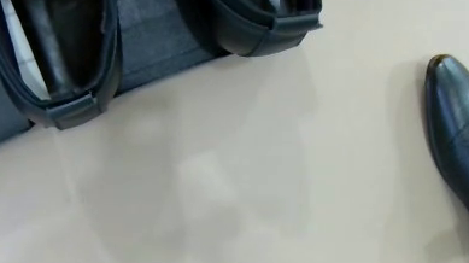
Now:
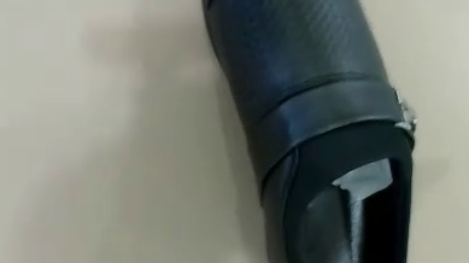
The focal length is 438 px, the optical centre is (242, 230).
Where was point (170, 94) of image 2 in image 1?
[424, 205]
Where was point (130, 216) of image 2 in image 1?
out of view
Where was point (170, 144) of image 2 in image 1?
[428, 231]
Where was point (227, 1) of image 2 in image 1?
[454, 154]
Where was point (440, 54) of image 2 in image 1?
out of view
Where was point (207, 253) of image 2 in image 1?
out of view
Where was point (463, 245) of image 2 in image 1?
out of view
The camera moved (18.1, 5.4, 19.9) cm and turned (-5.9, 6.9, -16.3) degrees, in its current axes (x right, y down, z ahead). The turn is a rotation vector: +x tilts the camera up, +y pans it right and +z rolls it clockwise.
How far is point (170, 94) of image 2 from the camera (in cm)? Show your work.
Match in image 1: (424, 205)
Lens distortion: too large to triangulate
Depth by eye: about 23.8 cm
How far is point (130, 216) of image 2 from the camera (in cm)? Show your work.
Match in image 1: out of view, so can't triangulate
Depth by eye: about 25.6 cm
